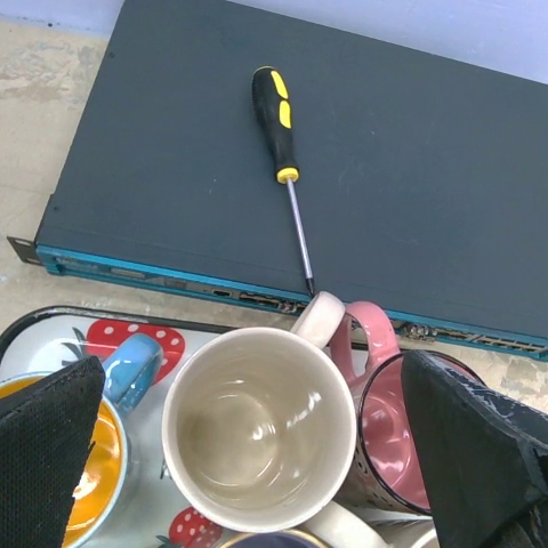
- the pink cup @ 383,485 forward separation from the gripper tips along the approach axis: 0.6 cm
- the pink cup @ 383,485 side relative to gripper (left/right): Right
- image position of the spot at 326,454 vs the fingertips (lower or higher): Lower
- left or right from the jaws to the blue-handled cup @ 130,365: Left
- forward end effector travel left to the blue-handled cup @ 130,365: 6.3 cm
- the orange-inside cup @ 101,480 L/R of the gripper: Left
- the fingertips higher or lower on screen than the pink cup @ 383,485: Higher
